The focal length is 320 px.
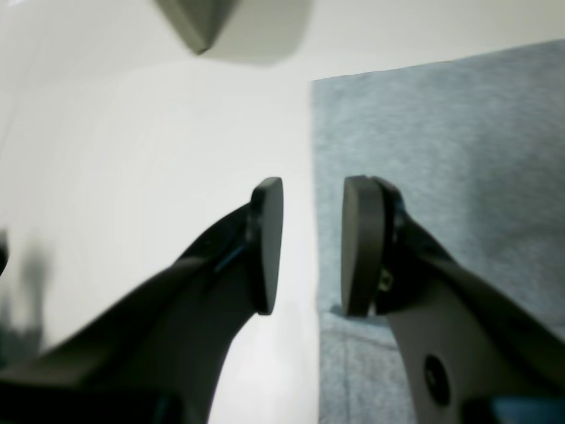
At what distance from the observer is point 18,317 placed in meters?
0.387

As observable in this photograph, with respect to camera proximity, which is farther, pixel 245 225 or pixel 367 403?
pixel 367 403

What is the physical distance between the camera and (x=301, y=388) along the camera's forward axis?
25.9 centimetres

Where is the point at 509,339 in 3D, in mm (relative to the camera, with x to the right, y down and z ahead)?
(39, 22, 50)

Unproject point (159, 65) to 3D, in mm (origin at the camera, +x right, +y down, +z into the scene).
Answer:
(-149, -181, 419)

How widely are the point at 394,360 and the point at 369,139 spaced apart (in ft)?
0.632

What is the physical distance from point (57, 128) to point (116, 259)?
21.5 cm

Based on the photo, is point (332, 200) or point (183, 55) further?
point (183, 55)

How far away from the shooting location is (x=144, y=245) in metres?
0.353

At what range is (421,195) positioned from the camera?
0.865 ft

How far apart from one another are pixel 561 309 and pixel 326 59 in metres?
0.307

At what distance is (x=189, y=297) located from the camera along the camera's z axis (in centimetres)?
7.1

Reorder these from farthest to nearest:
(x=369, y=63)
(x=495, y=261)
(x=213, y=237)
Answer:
(x=369, y=63) > (x=495, y=261) > (x=213, y=237)

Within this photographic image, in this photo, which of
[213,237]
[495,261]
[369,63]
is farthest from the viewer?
[369,63]

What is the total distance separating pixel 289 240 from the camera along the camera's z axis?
0.974 feet

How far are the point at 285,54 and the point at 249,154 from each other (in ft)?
0.398

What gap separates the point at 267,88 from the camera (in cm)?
35.2

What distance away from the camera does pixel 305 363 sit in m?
0.263

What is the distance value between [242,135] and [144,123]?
0.133 metres

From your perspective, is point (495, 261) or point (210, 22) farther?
point (210, 22)

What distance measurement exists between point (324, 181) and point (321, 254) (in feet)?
0.227

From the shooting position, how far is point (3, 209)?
1.464 ft

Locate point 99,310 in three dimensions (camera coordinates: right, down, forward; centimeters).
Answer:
(-18.3, 10.0, 35.0)
